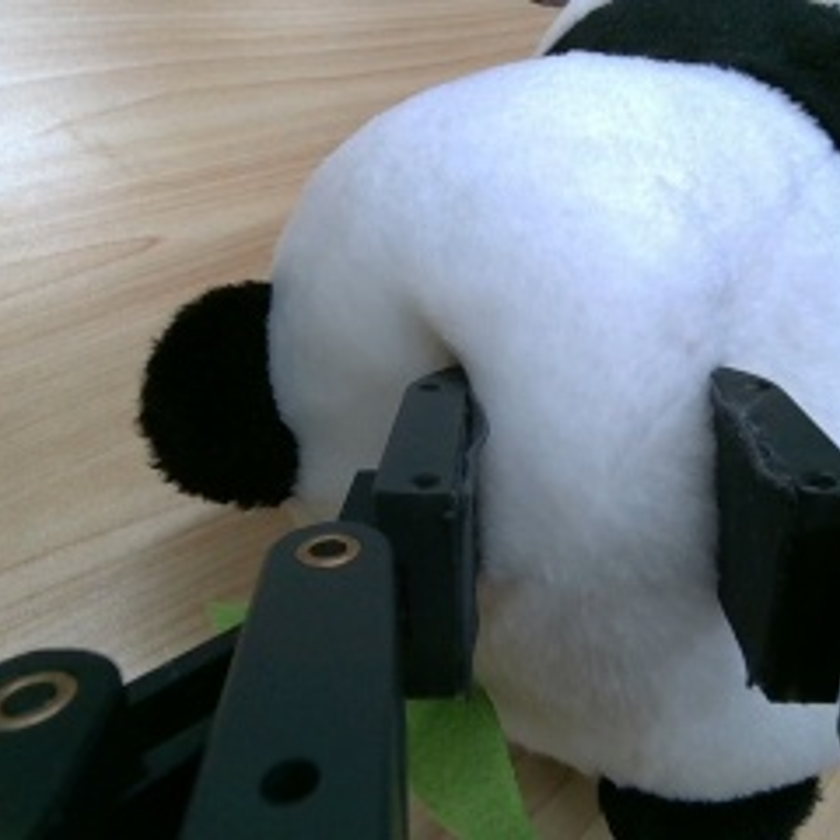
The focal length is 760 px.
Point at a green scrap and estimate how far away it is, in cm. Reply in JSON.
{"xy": [460, 778], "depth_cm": 12.6}
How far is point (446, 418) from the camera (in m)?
0.092
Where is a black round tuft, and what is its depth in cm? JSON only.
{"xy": [215, 421], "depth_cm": 13.7}
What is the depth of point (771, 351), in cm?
11.8
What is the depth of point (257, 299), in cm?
13.7
